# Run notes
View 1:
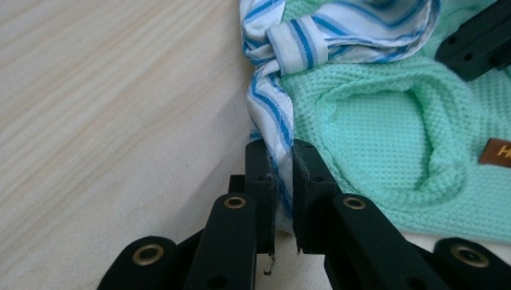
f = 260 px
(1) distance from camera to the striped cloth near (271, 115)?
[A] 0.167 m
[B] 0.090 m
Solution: B
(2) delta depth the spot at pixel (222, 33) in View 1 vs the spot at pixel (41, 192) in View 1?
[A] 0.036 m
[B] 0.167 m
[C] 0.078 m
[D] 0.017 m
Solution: A
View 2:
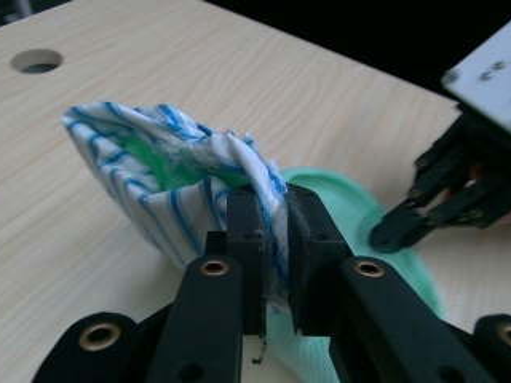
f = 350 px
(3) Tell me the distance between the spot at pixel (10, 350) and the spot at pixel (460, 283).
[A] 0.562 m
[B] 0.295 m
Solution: B
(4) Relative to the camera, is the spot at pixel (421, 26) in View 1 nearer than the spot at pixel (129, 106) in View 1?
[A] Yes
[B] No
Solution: A
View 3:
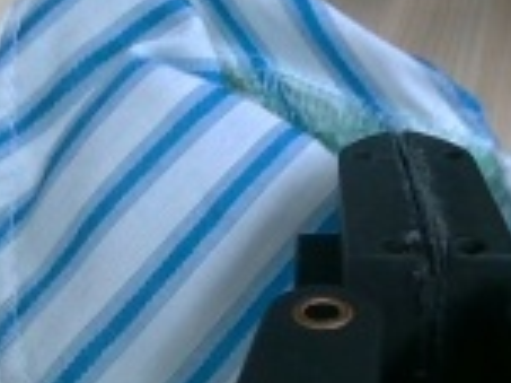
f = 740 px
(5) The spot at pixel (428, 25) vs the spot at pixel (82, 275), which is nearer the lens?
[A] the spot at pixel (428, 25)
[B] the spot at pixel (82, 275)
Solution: B
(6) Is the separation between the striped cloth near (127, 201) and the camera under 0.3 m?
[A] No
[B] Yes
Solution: B
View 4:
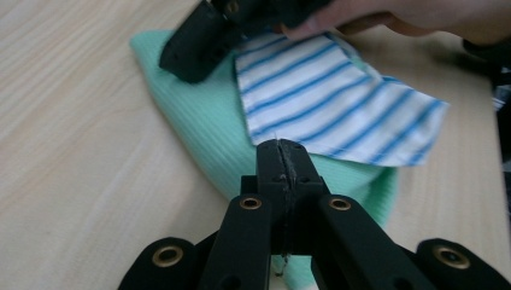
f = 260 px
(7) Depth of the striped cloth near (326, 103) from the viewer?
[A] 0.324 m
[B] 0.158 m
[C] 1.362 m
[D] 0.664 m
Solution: B
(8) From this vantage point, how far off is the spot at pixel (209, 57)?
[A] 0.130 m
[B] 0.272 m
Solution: A
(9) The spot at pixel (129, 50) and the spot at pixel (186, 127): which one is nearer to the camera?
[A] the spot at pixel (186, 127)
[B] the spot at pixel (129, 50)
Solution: A
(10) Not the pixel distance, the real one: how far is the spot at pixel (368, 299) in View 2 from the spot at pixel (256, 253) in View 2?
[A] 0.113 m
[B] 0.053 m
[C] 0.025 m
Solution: C
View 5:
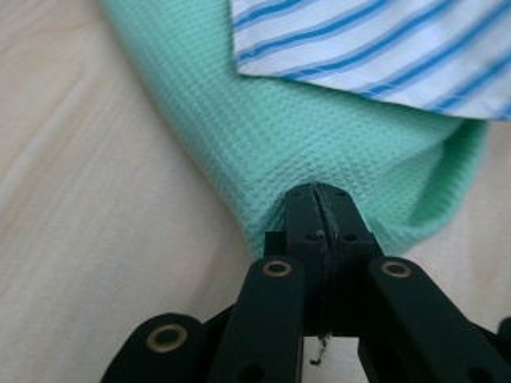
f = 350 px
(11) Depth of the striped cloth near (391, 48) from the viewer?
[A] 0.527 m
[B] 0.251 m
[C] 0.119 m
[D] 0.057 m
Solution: C
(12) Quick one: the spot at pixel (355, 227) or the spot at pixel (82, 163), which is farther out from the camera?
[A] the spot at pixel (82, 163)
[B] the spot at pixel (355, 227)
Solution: A
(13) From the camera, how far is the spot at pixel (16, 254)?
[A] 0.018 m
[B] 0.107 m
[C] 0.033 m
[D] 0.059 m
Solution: B
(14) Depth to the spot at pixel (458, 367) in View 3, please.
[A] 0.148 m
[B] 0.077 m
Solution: B
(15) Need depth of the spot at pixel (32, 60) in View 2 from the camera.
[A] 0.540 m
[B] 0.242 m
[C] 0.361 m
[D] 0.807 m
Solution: C
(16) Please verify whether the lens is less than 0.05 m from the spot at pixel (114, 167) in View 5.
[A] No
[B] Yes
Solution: A
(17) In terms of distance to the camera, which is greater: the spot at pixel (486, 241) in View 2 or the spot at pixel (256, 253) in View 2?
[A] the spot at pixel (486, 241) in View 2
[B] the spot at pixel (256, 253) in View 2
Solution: A
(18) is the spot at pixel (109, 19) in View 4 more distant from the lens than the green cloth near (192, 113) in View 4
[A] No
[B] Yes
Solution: B
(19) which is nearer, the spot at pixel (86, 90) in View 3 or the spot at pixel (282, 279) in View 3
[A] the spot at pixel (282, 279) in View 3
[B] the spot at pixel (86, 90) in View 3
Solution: A
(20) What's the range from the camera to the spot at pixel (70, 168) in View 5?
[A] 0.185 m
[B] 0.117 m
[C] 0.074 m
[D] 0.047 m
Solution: B
